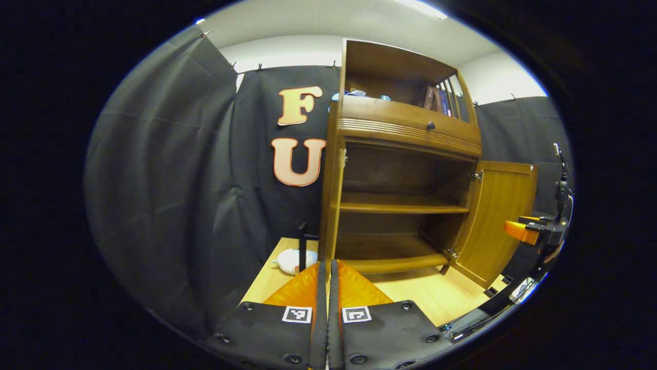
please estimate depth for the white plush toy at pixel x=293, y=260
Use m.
about 0.60m
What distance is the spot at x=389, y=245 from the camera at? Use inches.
about 30in
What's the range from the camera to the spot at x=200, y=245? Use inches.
about 25in
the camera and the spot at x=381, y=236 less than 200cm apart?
yes
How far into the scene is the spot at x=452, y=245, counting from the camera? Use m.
about 0.53m
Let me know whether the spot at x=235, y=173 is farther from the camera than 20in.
yes
